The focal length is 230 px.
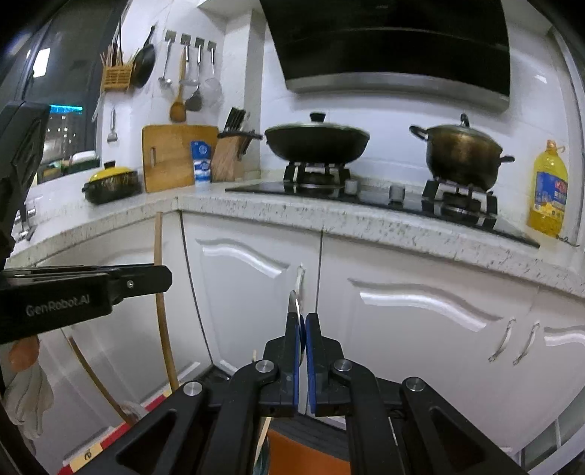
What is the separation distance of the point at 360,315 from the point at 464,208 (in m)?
0.39

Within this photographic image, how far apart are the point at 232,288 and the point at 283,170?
670mm

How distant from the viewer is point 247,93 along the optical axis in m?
0.94

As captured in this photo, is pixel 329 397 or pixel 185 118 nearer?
pixel 329 397

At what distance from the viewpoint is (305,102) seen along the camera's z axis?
929mm

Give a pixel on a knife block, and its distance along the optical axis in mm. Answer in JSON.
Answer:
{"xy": [228, 157], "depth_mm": 919}

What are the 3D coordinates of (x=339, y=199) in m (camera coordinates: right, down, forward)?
(0.093, -0.077, 0.450)

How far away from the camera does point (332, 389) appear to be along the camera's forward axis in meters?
0.07

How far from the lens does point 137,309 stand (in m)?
0.54

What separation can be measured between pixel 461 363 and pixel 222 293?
2.121 ft

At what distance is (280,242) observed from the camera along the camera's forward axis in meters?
0.48

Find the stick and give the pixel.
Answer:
[158,250]

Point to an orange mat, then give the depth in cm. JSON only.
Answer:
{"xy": [305, 456], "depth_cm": 19.8}

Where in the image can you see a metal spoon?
(293,303)

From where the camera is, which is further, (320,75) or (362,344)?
(320,75)

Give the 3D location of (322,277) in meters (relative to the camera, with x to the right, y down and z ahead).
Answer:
(0.059, 0.080, 0.456)

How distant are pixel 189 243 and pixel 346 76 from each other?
833mm

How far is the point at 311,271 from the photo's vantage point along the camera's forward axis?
461 mm

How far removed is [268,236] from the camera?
491 millimetres

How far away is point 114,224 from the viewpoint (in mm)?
441

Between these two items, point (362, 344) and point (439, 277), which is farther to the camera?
point (362, 344)

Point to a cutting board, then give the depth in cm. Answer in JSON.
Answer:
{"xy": [174, 157], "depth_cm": 83.2}
